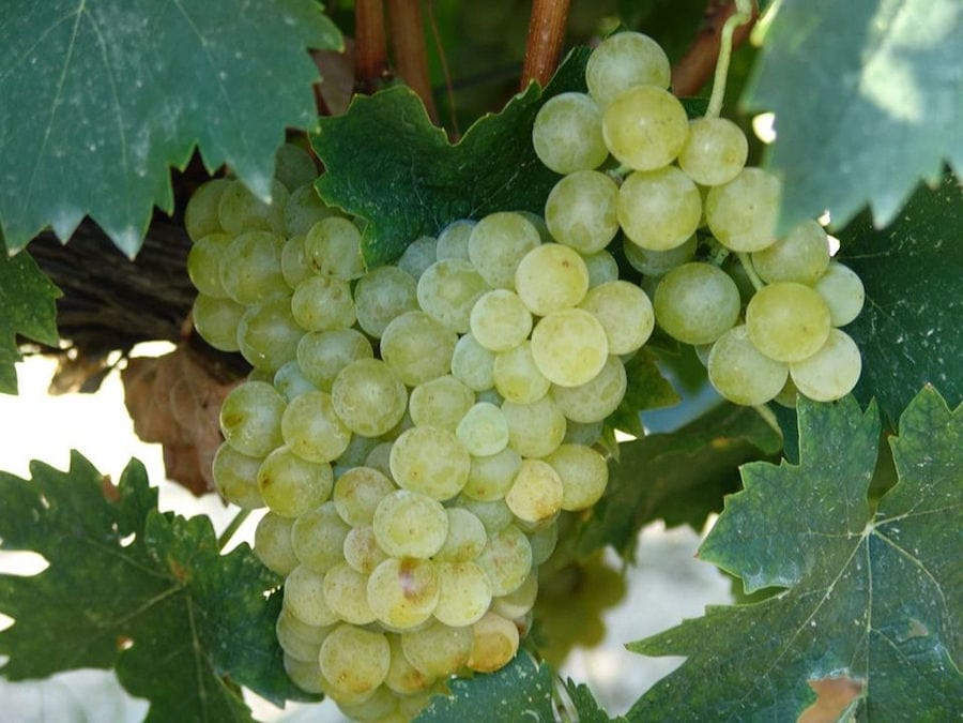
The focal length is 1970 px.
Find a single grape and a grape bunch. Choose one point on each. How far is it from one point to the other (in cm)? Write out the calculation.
Single grape: at (569, 134), depth ≈ 37.4 cm
Grape bunch: at (699, 228), depth ≈ 38.3 cm
Gap across the image ≈ 3.1 cm
Depth gap = 38.3 - 37.4 = 0.9 cm
Distance = sqrt(gap across the image^2 + depth gap^2) = sqrt(3.1^2 + 0.9^2) = 3.2 cm
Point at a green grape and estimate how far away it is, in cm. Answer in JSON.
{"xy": [697, 303], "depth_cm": 37.5}
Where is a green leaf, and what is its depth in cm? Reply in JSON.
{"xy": [430, 166], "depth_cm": 39.2}
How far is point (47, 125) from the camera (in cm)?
37.1
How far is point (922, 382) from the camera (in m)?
0.397
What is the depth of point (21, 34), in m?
0.374
